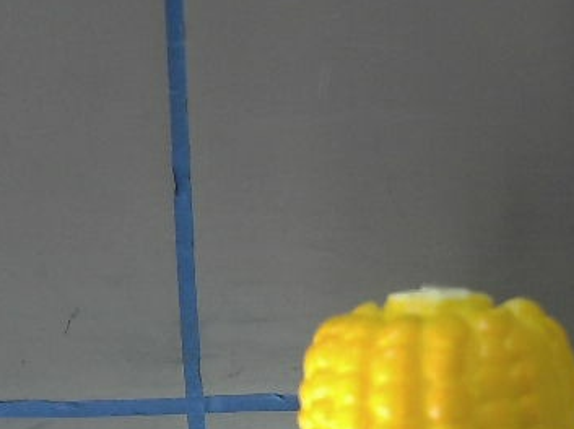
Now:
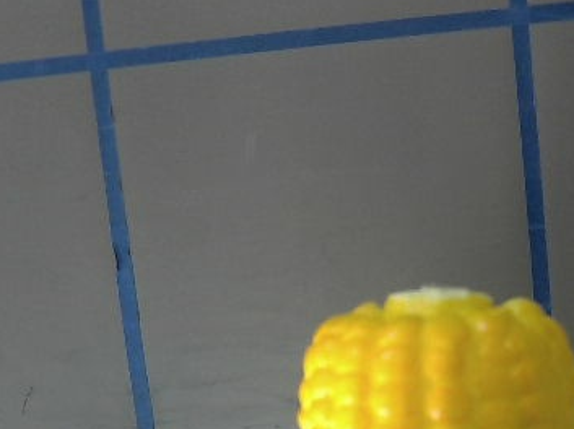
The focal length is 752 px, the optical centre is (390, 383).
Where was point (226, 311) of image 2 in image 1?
[284, 247]
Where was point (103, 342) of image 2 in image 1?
[154, 268]
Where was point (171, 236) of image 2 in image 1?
[234, 165]
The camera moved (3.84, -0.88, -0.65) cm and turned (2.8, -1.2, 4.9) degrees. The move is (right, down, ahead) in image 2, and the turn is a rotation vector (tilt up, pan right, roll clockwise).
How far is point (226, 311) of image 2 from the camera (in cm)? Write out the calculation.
Match in image 1: (284, 247)
Lens distortion: small
With the camera's turn undone = (284, 247) rotated by (-2.8, 1.2, -4.9) degrees = (291, 294)
Shift in x = 291 − 226 = 65 px
Pixels from centre = 291 − 390 = -99 px
Depth = (focal length × move right − pixels from centre × move ahead) ÷ shift = (752 × 3.84 − (-99) × (-0.65)) ÷ 65 = (2887.68 − 64.35) ÷ 65 = 2823.33 ÷ 65 = 43.4 cm
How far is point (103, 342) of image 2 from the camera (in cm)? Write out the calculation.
Match in image 1: (154, 268)
Lens distortion: small
With the camera's turn undone = (154, 268) rotated by (-2.8, 1.2, -4.9) degrees = (165, 326)
Shift in x = 165 − 103 = 62 px
Pixels from centre = 165 − 390 = -225 px
Depth = (focal length × move right − pixels from centre × move ahead) ÷ shift = (752 × 3.84 − (-225) × (-0.65)) ÷ 62 = (2887.68 − 146.25) ÷ 62 = 2741.43 ÷ 62 = 44.2 cm
